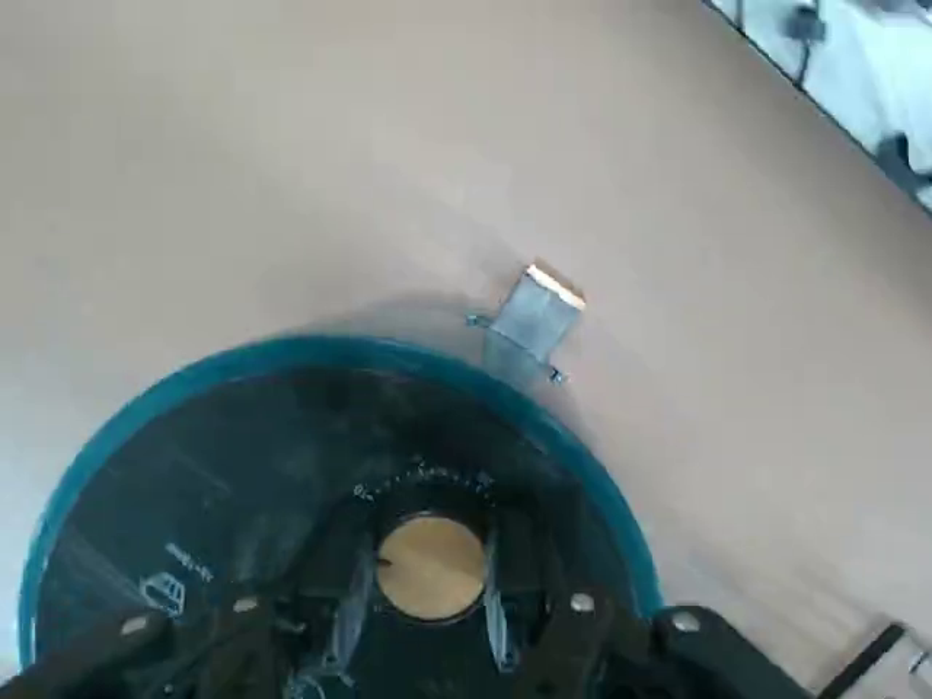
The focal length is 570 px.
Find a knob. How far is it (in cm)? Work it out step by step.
Pixel: (430, 565)
Endpoints: (417, 618), (446, 517)
Span in pixels = √((446 - 417)² + (618 - 517)²) = 105 px
True span ≈ 3.0 cm
Distance from the camera = focal length · true span / span in pixels = 570 · 3.0 / 105 = 16.3 cm
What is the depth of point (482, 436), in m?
0.169
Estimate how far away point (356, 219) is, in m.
0.424
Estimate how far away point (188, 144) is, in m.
0.422
